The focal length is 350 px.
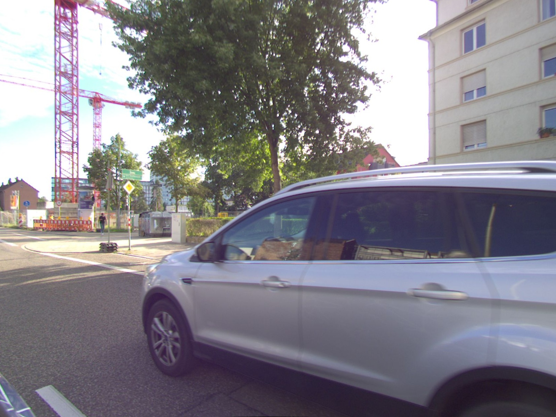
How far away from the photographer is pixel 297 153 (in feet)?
43.0

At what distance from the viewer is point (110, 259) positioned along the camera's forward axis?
36.6 ft

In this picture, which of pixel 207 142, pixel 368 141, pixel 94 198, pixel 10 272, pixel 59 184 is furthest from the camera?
pixel 59 184

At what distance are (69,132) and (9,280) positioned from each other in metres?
40.0

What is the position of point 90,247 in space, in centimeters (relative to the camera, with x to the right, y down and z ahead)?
(-835, 167, 1527)

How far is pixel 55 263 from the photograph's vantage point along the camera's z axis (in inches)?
398

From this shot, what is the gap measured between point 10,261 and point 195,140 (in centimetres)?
689

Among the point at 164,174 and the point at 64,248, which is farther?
the point at 164,174

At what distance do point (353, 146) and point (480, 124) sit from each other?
1455cm

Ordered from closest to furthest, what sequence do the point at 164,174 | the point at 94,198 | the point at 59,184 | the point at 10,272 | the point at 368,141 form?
the point at 10,272, the point at 368,141, the point at 164,174, the point at 94,198, the point at 59,184

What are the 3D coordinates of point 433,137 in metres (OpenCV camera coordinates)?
(10.65, -4.77, 24.04)

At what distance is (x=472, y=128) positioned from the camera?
21835 millimetres

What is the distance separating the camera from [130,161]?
33978 mm

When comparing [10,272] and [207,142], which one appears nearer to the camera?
[10,272]

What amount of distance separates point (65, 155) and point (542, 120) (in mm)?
45655

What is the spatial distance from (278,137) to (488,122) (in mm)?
14972

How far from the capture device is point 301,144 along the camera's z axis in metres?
11.8

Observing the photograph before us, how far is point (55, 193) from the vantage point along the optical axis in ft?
133

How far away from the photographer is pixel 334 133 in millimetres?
11751

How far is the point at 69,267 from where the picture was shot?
9264 millimetres

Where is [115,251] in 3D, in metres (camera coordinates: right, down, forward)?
(-6.39, 1.62, 13.51)

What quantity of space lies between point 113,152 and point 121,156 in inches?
33.9

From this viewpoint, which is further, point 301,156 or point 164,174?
point 164,174
